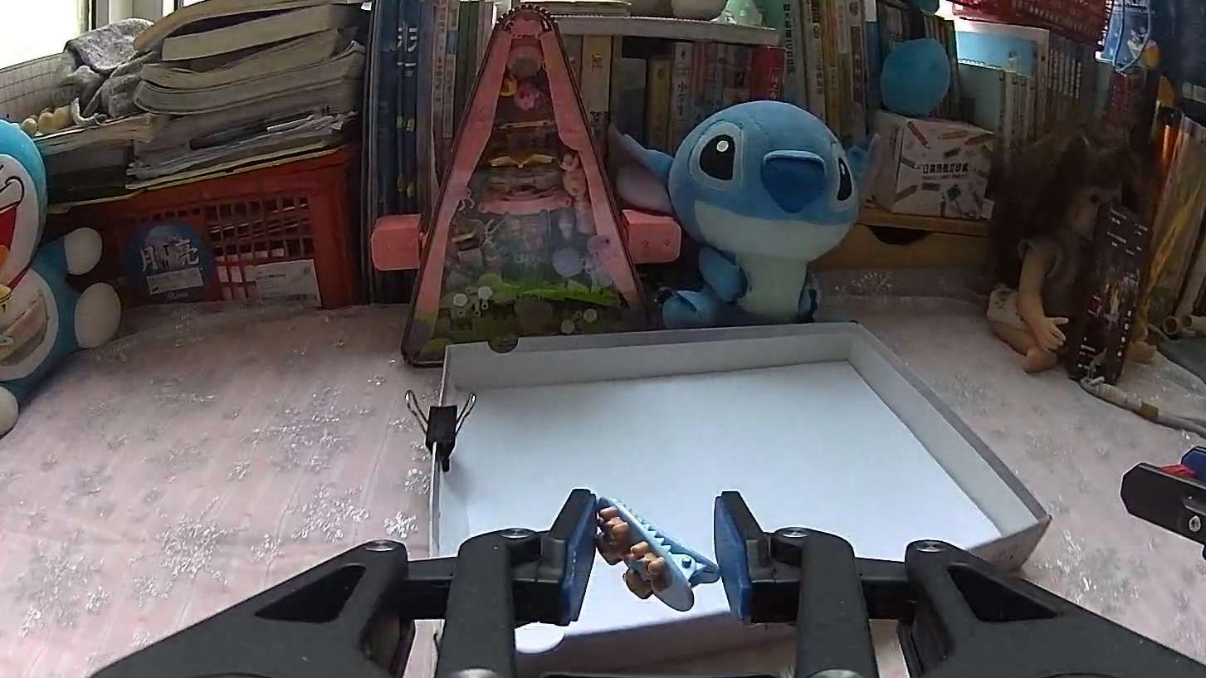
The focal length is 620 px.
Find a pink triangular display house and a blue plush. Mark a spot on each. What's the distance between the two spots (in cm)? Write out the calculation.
Pink triangular display house: at (523, 246), depth: about 42.3 cm
Blue plush: at (758, 183), depth: about 41.8 cm
Gap in the image plane: about 17.0 cm
Depth gap = 42.3 - 41.8 = 0.5 cm
Straight-line distance = sqrt(gap in the image plane^2 + depth gap^2) = sqrt(17.0^2 + 0.5^2) = 17.0 cm
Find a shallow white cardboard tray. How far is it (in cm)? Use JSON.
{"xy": [809, 419], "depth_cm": 40.2}
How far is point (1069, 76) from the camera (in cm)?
55.7
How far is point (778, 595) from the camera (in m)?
0.100
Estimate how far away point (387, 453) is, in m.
0.335
